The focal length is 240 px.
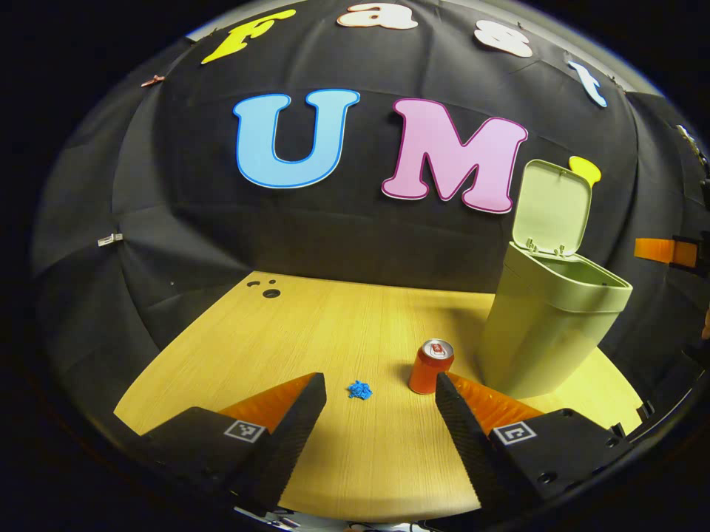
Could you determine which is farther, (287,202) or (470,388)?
(287,202)

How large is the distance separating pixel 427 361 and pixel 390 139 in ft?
1.80

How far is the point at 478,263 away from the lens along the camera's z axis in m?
0.64

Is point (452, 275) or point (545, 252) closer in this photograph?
point (545, 252)

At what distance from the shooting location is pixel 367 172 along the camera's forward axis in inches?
21.49

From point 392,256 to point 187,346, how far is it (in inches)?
23.73

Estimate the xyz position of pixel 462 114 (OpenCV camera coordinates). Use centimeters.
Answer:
(25.3, -43.7, 43.4)

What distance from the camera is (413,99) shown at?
431 millimetres

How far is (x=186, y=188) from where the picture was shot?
56.1 centimetres

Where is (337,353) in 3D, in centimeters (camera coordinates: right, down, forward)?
(-4.0, 20.6, 46.2)

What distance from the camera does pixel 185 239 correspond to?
0.62 m

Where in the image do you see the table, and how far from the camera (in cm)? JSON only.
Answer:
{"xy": [319, 333], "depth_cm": 52.2}

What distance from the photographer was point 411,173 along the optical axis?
0.53 metres

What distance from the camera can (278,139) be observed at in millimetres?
500

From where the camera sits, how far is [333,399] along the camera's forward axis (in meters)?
0.34

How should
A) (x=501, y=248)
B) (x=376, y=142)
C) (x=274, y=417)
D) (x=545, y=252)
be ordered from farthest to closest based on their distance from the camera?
1. (x=501, y=248)
2. (x=376, y=142)
3. (x=545, y=252)
4. (x=274, y=417)

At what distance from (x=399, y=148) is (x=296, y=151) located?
25.5 cm

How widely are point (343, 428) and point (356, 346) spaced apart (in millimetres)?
222
